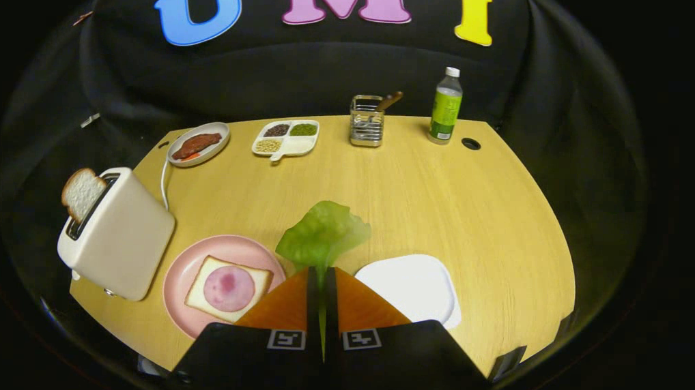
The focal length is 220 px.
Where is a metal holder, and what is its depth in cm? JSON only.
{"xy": [365, 118], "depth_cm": 46.8}
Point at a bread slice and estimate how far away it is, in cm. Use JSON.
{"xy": [262, 277], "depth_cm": 27.1}
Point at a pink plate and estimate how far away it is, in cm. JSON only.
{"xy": [235, 249], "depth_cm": 30.7}
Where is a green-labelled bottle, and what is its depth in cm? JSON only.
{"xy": [447, 96], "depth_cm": 40.0}
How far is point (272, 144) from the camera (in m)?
0.525
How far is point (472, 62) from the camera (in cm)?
51.8
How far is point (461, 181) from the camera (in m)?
0.400
